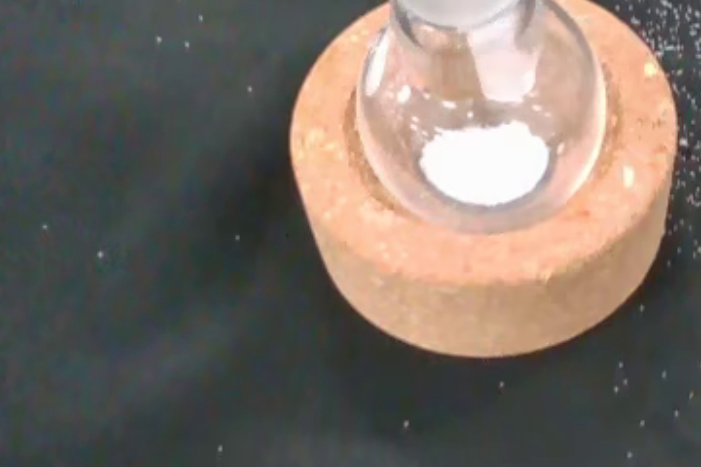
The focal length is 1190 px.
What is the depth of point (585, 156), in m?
0.233
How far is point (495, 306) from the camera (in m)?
0.229
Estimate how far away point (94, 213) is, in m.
0.268
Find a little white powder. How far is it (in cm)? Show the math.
Position in the image: (485, 166)
Opposite edges: (425, 174), (550, 157)
Apparent span = sqrt((550 - 425)**2 + (174 - 157)**2) = 126 px
Real span ~ 2.5 cm
Depth = focal length * real span / apparent span = 1190 * 2.5 / 126 = 23.6 cm
